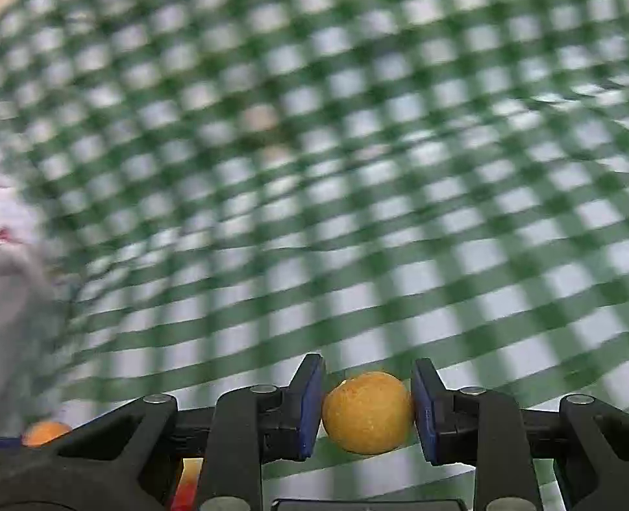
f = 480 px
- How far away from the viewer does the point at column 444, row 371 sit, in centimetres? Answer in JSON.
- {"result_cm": 34.4}
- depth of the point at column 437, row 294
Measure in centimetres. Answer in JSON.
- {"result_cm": 39.9}
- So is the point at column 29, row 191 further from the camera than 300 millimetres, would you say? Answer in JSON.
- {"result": true}
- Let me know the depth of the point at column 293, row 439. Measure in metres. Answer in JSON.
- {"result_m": 0.095}
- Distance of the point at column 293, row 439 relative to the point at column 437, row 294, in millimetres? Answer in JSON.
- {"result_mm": 323}
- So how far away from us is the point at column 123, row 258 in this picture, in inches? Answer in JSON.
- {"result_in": 25.4}
